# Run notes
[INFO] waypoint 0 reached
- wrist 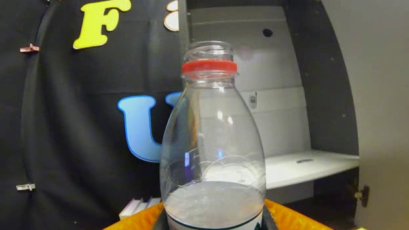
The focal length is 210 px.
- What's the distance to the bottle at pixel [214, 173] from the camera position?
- around 9.5 cm
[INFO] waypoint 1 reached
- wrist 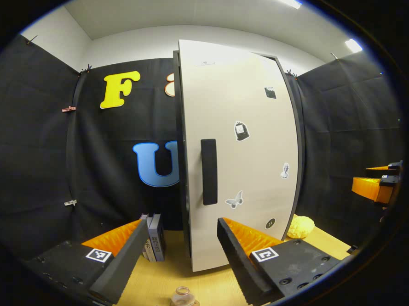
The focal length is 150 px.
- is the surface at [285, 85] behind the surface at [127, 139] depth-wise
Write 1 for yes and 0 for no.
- 0
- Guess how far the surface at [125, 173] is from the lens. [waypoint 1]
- around 78.9 cm
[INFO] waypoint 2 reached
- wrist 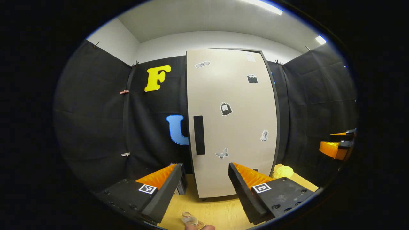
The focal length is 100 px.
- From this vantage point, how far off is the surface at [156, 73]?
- around 90.9 cm
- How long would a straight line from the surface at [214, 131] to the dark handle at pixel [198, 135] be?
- around 6.1 cm
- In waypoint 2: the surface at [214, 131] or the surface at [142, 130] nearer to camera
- the surface at [214, 131]
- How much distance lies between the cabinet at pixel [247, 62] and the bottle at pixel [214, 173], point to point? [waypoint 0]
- around 62.5 cm
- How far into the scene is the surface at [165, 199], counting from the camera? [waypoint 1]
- around 83.2 cm
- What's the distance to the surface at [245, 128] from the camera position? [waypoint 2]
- around 37.4 cm
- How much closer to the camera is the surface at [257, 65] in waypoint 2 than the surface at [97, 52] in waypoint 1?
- 35.2 cm
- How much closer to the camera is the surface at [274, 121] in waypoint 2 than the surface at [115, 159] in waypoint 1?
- 41.1 cm
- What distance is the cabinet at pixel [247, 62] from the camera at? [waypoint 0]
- around 66.0 cm
